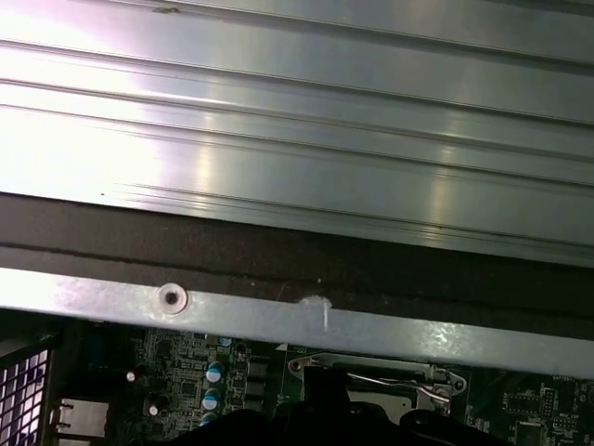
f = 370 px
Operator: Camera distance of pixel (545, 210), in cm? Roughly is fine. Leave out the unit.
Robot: 21
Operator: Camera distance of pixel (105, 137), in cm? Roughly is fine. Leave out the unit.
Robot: 22
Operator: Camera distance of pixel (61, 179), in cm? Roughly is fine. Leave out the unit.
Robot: 22
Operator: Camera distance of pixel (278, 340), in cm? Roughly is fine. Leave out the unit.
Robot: 6
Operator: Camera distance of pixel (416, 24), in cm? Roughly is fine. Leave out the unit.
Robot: 22
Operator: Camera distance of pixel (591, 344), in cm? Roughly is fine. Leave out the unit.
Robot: 6
